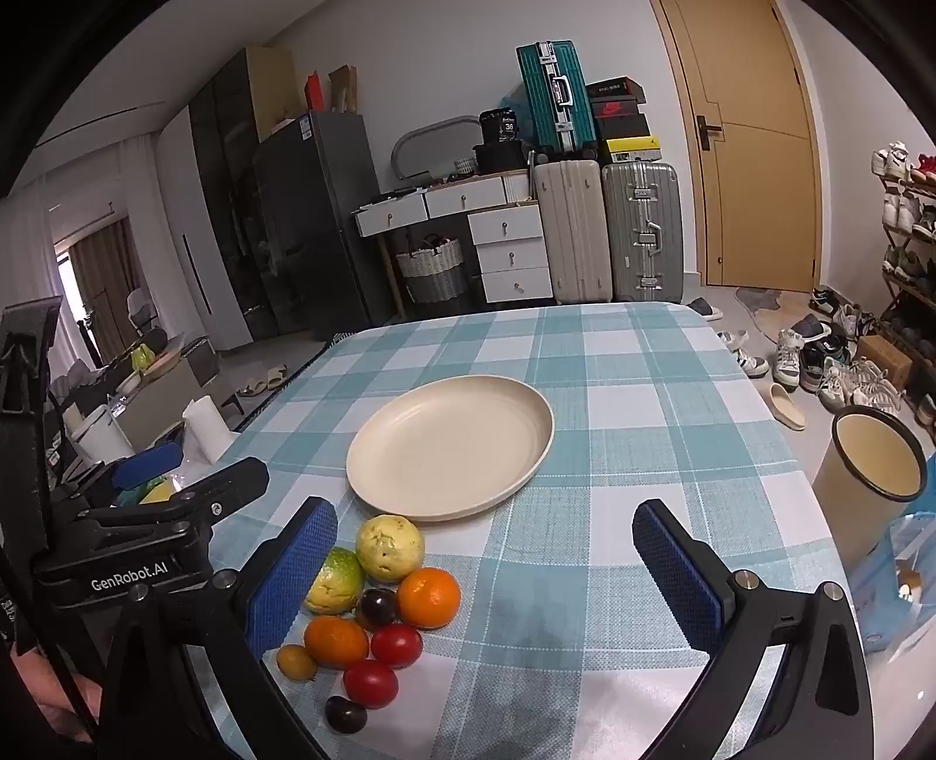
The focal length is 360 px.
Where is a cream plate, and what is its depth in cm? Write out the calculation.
Location: (456, 444)
Edges: (350, 482), (552, 415)
Apparent size = √((552 - 350)² + (482 - 415)²) = 213 px
Real size ≈ 19.5 cm
Depth = focal length · real size / apparent size = 360 · 19.5 / 213 = 33.0 cm
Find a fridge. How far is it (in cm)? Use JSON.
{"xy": [313, 170], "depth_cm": 152.4}
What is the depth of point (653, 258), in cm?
141.7
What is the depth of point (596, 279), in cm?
158.7
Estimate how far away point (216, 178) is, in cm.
170.8
